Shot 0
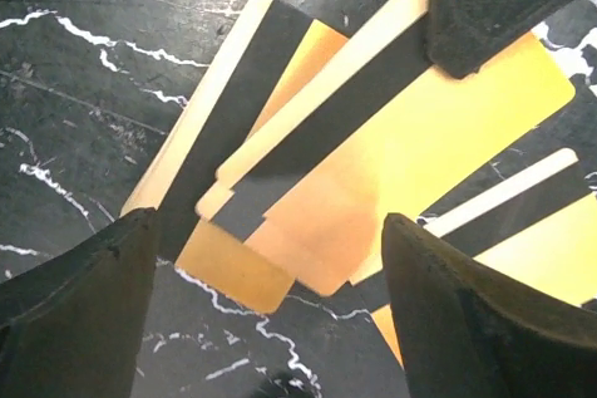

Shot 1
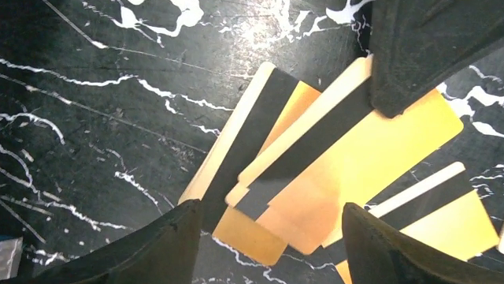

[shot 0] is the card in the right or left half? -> Right
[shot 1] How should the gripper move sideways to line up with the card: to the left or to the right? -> Right
